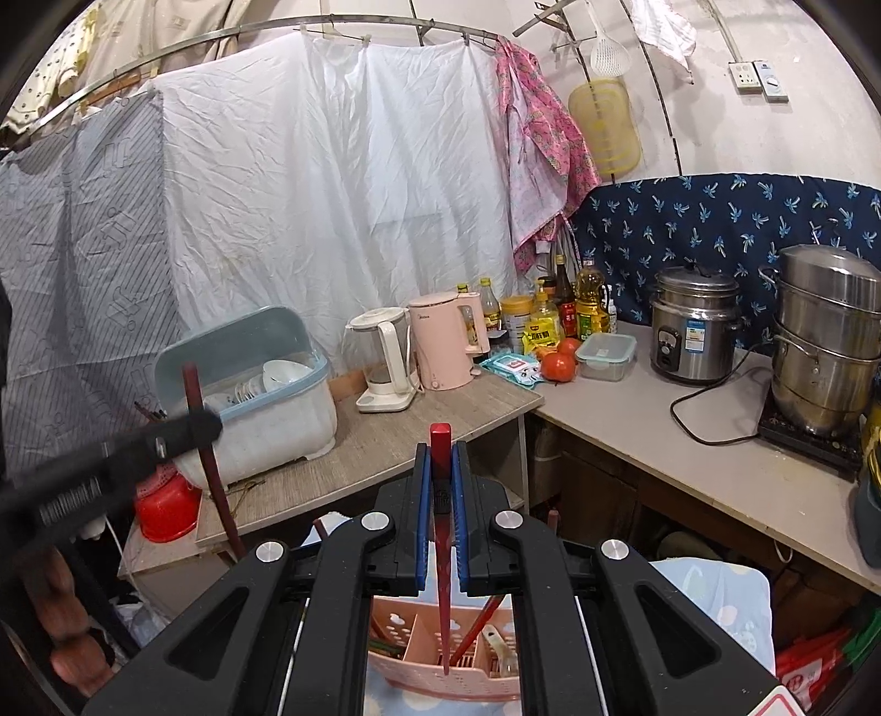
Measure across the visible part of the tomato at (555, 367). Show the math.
Real span: about 9.4 cm
Endpoints: (540, 367), (576, 367)
Span in pixels = 576 - 540 = 36 px
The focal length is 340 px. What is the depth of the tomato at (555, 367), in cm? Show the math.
Depth = focal length * real span / span in pixels = 340 * 9.4 / 36 = 88.8 cm
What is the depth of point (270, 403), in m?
0.58
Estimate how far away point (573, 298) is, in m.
1.03
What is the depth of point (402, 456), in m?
0.65
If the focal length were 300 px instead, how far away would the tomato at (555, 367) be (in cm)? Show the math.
Depth = focal length * real span / span in pixels = 300 * 9.4 / 36 = 78.3 cm
